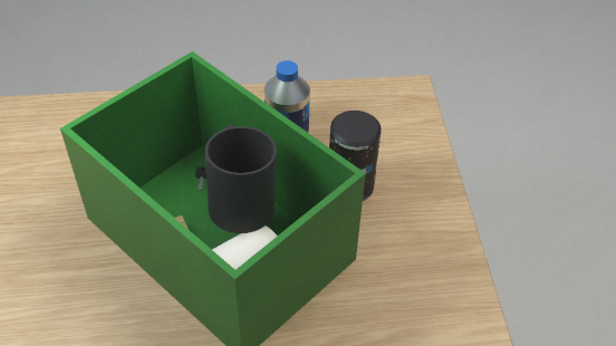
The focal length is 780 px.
Operator: What distance is the mug at (240, 192) from the camera at?
a: 18 cm
b: 90 cm
c: 30 cm
d: 52 cm
Robot: b
Operator: Please report the distance between the lens and the surface at (221, 178).
a: 18 cm
b: 40 cm
c: 89 cm
Robot: c
Operator: How far does the surface at (484, 21) lie from the point of view of this shot?
a: 115 cm
b: 237 cm
c: 56 cm
Robot: b
Operator: What's the z-distance of the surface at (502, 57) from the camera?
a: 226 cm
b: 134 cm
Robot: a
Operator: Taking 80 cm as the threshold, is the surface at (388, 163) beyond it from the camera?
a: No
b: Yes
Robot: b
Operator: What distance is the surface at (234, 74) from the camera at?
a: 218 cm
b: 142 cm
Robot: a
